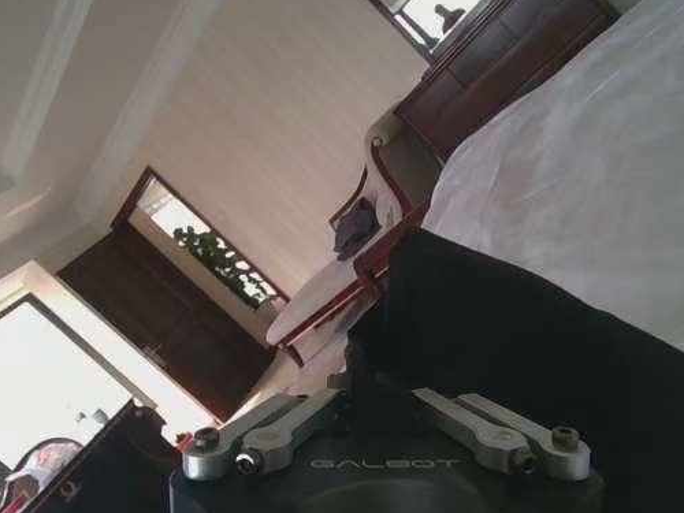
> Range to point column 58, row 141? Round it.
About 3.8 metres.
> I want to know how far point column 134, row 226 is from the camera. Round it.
About 5.1 metres.
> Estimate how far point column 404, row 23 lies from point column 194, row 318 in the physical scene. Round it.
About 3.2 metres.
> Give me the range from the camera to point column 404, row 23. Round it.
About 3.3 metres.
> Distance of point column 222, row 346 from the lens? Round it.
About 5.1 metres.
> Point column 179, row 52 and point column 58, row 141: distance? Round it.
About 1.1 metres.
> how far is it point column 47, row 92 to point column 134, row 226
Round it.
About 1.9 metres.
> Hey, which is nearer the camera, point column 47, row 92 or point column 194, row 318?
Point column 47, row 92.
